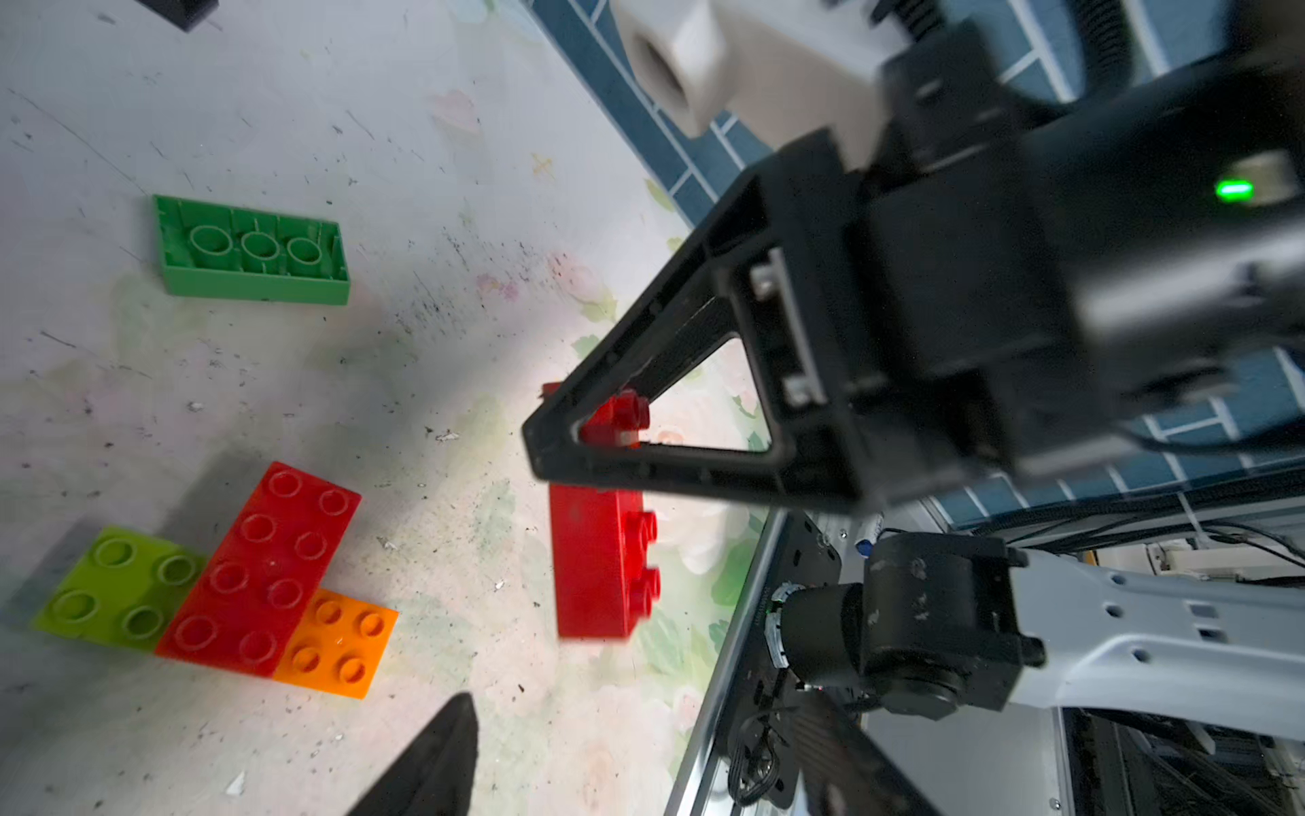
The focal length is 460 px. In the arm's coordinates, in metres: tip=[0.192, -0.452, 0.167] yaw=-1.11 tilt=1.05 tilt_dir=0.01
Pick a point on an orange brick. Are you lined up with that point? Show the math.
Orange brick: at (342, 636)
Where the gripper would land if it went straight down: (430, 678)
Error right in the image ≈ -0.041 m
Error up in the image ≈ 0.015 m
Image right, in the arm's axes = (cos(yaw), sin(yaw)) = (cos(-1.11), sin(-1.11)) = (0.445, -0.896)
Image up, in the arm's axes = (-sin(yaw), cos(yaw)) = (0.896, 0.445)
Move = error right × image right + error up × image up = -0.041 × (0.445, -0.896) + 0.015 × (0.896, 0.445) = (-0.005, 0.043) m
Goal = tip + move = (0.192, -0.452) + (-0.005, 0.043) = (0.187, -0.409) m
Length of the move = √((-0.005)² + 0.043²) = 0.043 m
Lined up (within 0.02 m)? 0.043 ≥ 0.02, so no
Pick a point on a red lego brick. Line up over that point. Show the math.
Red lego brick: at (247, 602)
Where the gripper would land if it went straight down: (430, 678)
Error right in the image ≈ -0.073 m
Error up in the image ≈ 0.023 m
Image right, in the arm's axes = (cos(yaw), sin(yaw)) = (cos(-1.11), sin(-1.11)) = (0.445, -0.896)
Image up, in the arm's axes = (-sin(yaw), cos(yaw)) = (0.896, 0.445)
Move = error right × image right + error up × image up = -0.073 × (0.445, -0.896) + 0.023 × (0.896, 0.445) = (-0.012, 0.076) m
Goal = tip + move = (0.192, -0.452) + (-0.012, 0.076) = (0.180, -0.376) m
Length of the move = √((-0.012)² + 0.076²) = 0.077 m
Lined up before moving (within 0.02 m)? 0.077 ≥ 0.02, so no
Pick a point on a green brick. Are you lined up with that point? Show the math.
Green brick: at (233, 253)
Where the gripper would land if it went straight down: (430, 678)
Error right in the image ≈ -0.112 m
Error up in the image ≈ 0.150 m
Image right, in the arm's axes = (cos(yaw), sin(yaw)) = (cos(-1.11), sin(-1.11)) = (0.445, -0.896)
Image up, in the arm's axes = (-sin(yaw), cos(yaw)) = (0.896, 0.445)
Move = error right × image right + error up × image up = -0.112 × (0.445, -0.896) + 0.150 × (0.896, 0.445) = (0.085, 0.167) m
Goal = tip + move = (0.192, -0.452) + (0.085, 0.167) = (0.277, -0.285) m
Length of the move = √(0.085² + 0.167²) = 0.187 m
Lined up (within 0.02 m)? 0.187 ≥ 0.02, so no
